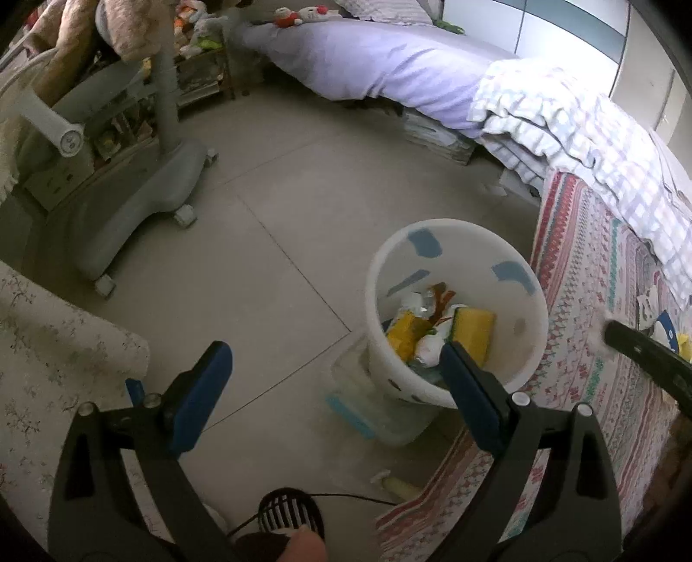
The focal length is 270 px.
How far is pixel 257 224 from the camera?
64.8 centimetres

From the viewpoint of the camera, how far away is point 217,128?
0.948 metres

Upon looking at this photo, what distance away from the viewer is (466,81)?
43.6 centimetres

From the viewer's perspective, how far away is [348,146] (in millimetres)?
832

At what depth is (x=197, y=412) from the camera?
2.78 inches

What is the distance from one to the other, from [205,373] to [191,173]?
2.466ft

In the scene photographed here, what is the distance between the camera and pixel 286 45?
2.507 ft

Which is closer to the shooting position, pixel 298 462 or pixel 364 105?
pixel 298 462

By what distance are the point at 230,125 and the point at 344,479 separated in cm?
124.4

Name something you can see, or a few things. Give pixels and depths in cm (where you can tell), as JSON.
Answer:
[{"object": "yellow sponge", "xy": [474, 331], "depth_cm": 26.4}, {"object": "clear lidded box", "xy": [368, 402]}, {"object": "white bin", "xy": [526, 346], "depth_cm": 20.0}]

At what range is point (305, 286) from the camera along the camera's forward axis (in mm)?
558

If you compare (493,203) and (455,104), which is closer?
(455,104)

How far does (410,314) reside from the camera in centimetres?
25.9

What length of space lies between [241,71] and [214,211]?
1035 mm

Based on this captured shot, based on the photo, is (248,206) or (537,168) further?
(248,206)

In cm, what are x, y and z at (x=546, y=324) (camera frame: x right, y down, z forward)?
(19.8, 4.9, 18.8)

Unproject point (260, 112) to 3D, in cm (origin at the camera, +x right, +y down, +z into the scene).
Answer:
(-33.5, -71.3, 100.4)

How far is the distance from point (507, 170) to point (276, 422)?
0.947 m
